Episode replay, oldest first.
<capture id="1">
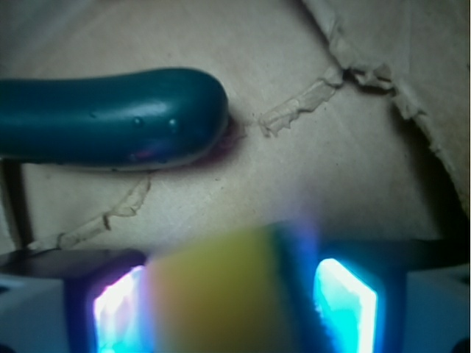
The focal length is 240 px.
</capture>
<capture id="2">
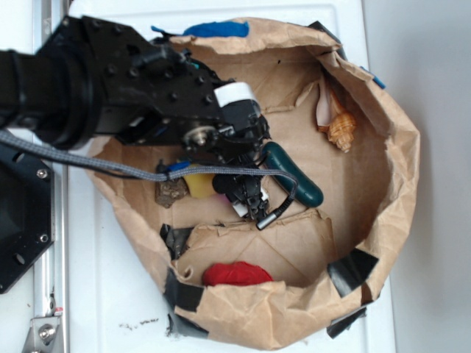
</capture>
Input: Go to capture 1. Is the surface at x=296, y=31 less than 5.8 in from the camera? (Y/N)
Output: Y
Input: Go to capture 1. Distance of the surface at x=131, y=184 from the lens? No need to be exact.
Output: Roughly 3 in
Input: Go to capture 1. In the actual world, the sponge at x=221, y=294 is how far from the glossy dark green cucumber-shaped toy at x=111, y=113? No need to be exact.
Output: Roughly 2 in
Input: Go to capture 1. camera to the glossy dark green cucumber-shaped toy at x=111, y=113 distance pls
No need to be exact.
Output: Roughly 2 in
